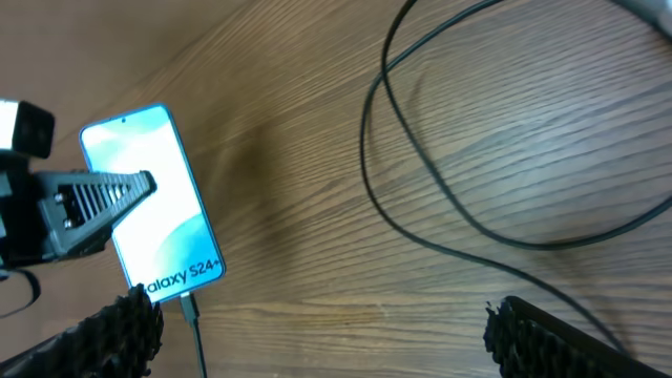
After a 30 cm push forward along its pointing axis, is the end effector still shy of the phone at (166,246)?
no
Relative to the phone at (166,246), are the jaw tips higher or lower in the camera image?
In the camera image, the jaw tips appear lower than the phone at (166,246).
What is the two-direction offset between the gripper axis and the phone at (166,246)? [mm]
You'd move 138 mm to the left and 88 mm down.
